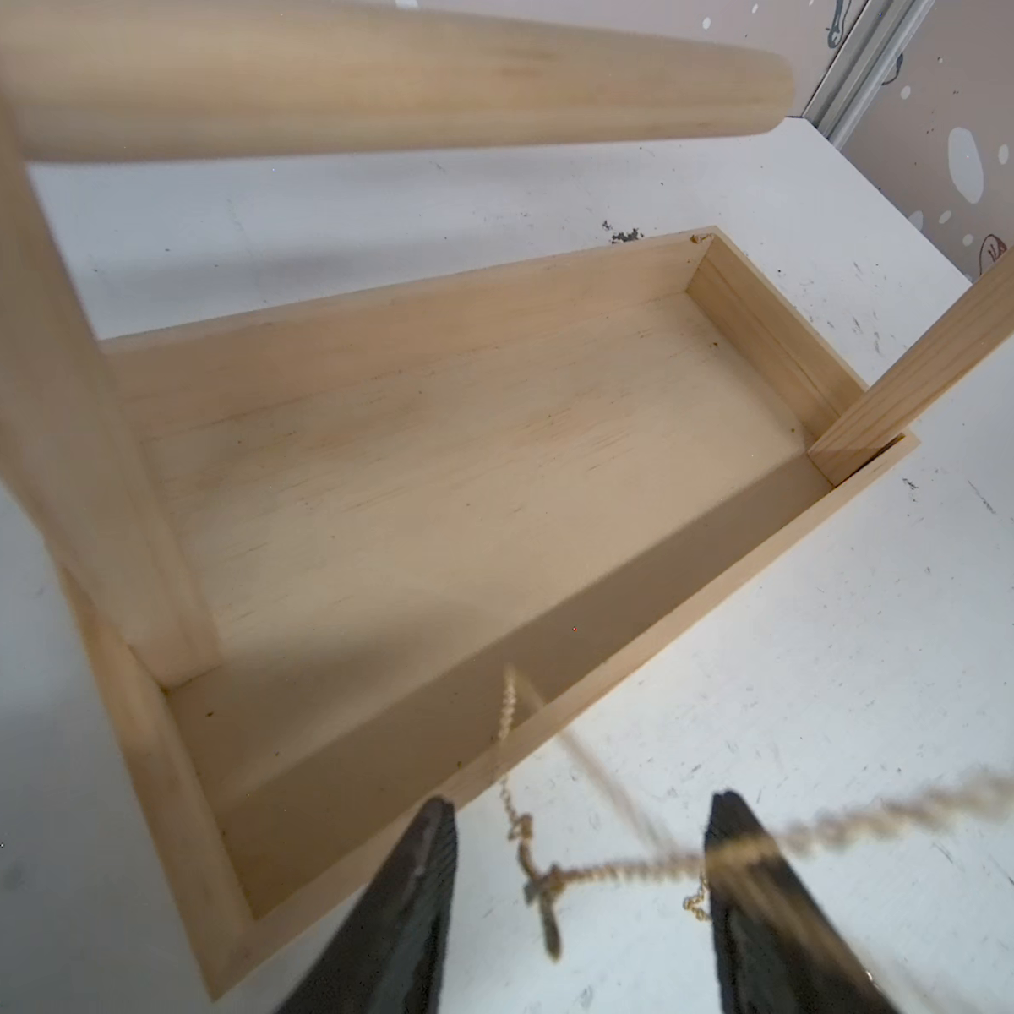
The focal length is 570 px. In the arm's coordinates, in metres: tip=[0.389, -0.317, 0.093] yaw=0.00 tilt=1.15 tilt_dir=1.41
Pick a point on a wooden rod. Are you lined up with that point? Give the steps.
Wooden rod: pixel (124, 79)
Spot straight below the gripper: (483, 872)
Error right in the picture ≈ -0.068 m
Error up in the picture ≈ 0.043 m
Picture right, in the arm's axes = (cos(yaw), sin(yaw)) = (cos(0.00), sin(0.00)) = (1.000, 0.000)
Picture up, in the arm's axes = (-sin(yaw), cos(yaw)) = (0.000, 1.000)
Move = error right × picture right + error up × picture up = -0.068 × (1.000, 0.000) + 0.043 × (0.000, 1.000) = (-0.068, 0.043) m
New position = tip + move = (0.389, -0.317) + (-0.068, 0.043) = (0.321, -0.274) m
Distance to move = √((-0.068)² + 0.043²) = 0.080 m
Lined up (within 0.02 m)? 0.080 ≥ 0.02, so no
